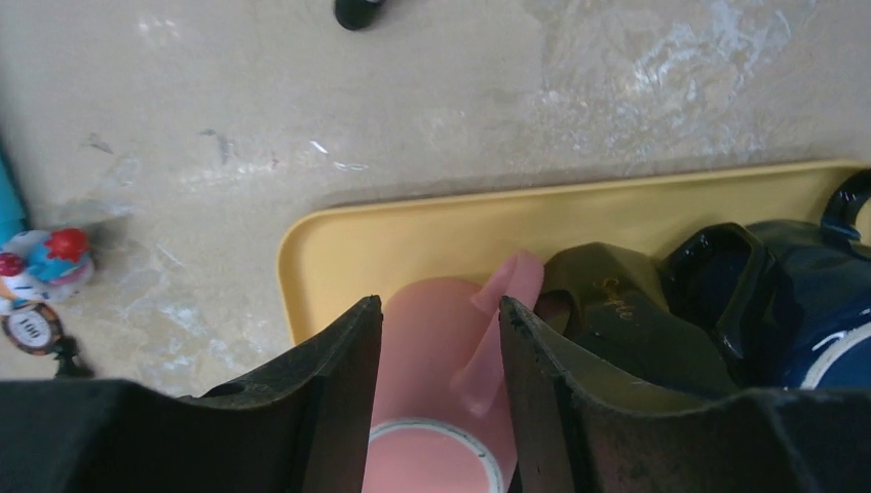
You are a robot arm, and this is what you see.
Using only one horizontal arrow key, which one, left or right, walks a crosshair from the pink mug at x=443, y=451 onto the dark blue glazed mug at x=793, y=341? Right.
If I put my fingers on the left side of the pink mug at x=443, y=451, from the camera's view, are they between the pink mug at x=443, y=451 and the dark blue glazed mug at x=793, y=341? No.
